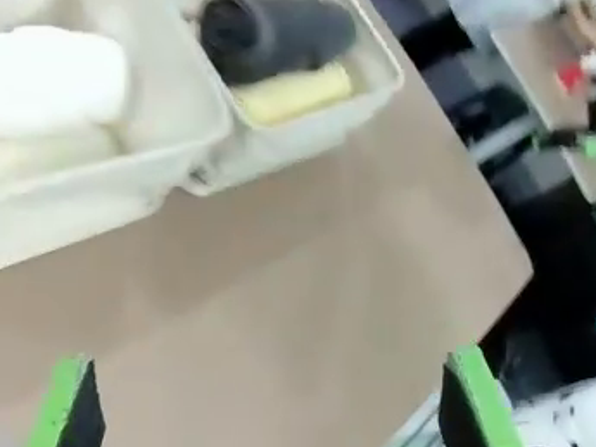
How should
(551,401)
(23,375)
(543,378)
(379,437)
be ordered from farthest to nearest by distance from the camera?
(543,378) > (551,401) > (379,437) > (23,375)

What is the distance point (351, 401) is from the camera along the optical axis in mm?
626

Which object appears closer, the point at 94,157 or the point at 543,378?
the point at 94,157

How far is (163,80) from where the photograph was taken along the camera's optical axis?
51.0cm

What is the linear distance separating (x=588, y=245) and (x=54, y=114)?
2.07 meters

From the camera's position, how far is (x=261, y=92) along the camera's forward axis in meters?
0.61

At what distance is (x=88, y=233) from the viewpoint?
50.5 cm

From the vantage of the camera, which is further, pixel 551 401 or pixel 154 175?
pixel 551 401

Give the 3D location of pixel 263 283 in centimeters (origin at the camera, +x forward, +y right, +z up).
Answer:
(61.5, -3.4, -6.0)

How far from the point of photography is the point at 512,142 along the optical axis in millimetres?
1912

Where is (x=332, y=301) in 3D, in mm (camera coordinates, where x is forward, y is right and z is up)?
(669, 37, -83)

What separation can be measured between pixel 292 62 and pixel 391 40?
47.4 centimetres

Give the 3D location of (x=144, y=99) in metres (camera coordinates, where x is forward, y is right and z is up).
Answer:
(0.526, -0.133, 0.108)

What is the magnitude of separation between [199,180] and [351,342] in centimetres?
23.6

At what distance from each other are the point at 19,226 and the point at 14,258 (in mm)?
52

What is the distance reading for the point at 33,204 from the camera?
14.93 inches

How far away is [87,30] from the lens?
53.7 centimetres

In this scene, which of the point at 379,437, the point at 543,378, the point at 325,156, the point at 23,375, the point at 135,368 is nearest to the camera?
the point at 23,375

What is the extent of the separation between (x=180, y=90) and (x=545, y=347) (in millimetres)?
2542

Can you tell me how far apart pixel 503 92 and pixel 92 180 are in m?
2.46

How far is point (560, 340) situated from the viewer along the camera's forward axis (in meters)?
2.65

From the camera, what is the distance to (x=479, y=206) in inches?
38.42

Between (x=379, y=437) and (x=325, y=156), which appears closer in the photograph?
(x=379, y=437)
